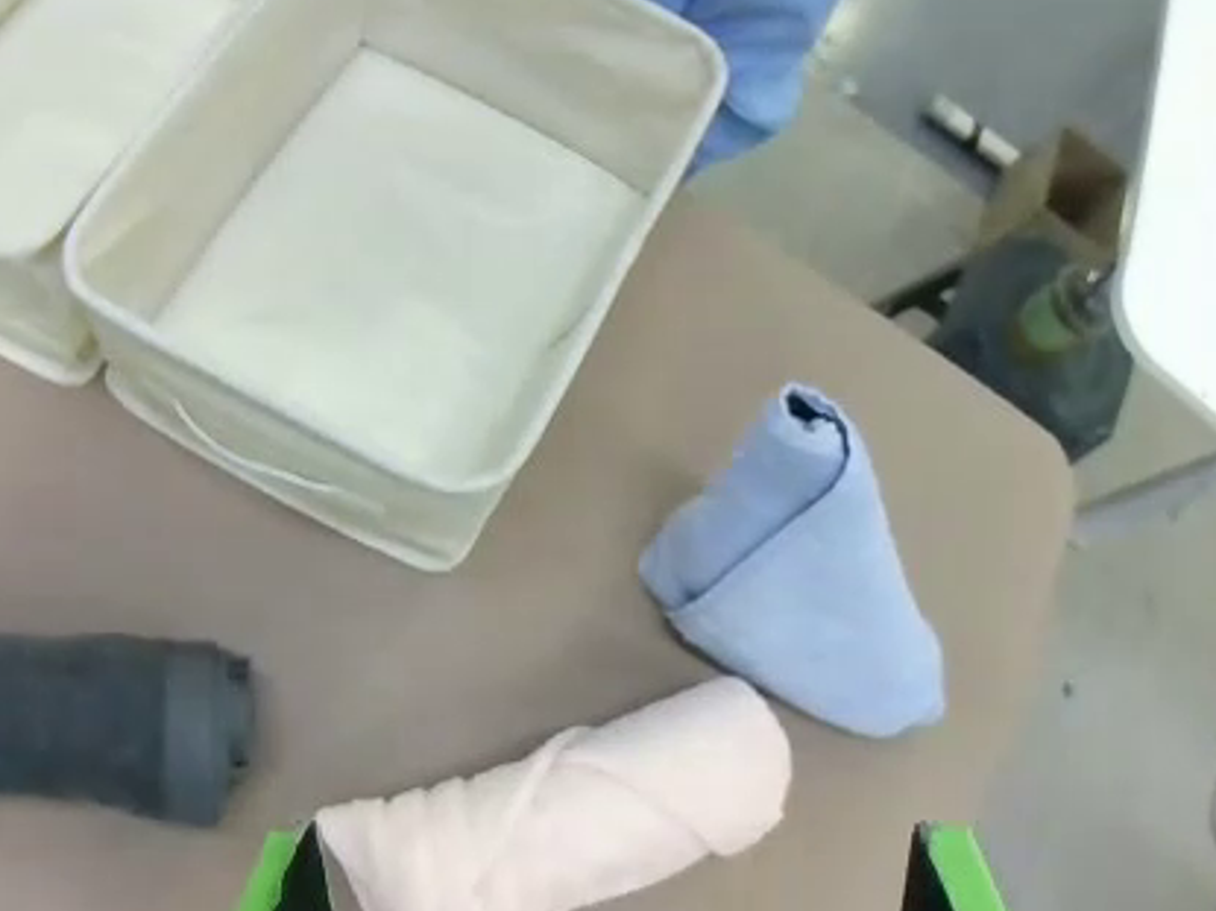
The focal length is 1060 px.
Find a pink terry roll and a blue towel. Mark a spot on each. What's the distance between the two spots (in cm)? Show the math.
Pink terry roll: at (458, 862), depth ≈ 44.8 cm
Blue towel: at (777, 575), depth ≈ 47.7 cm
Difference across the image ≈ 18.9 cm
Depth difference = 47.7 − 44.8 = 2.9 cm
Distance = √(difference across the image² + depth difference²) = √(18.9² + 2.9²) = 19.1 cm
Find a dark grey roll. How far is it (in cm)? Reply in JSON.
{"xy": [127, 722], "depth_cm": 42.5}
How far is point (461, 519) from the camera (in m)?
0.47
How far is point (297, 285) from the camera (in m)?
0.56
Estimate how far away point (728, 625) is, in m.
0.52
